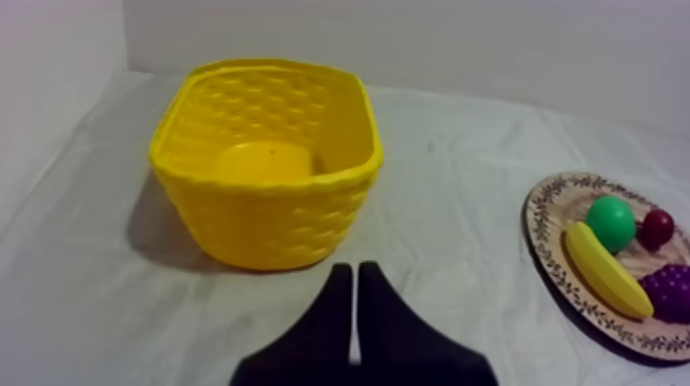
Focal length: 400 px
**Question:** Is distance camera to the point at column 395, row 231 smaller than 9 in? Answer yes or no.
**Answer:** no

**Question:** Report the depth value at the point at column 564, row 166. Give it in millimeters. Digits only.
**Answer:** 561

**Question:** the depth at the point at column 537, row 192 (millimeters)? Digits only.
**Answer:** 480

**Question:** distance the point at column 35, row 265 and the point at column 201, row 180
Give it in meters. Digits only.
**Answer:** 0.236

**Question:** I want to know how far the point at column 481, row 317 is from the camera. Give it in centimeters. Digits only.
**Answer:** 33.5

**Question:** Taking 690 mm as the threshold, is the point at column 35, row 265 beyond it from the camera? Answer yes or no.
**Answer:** no

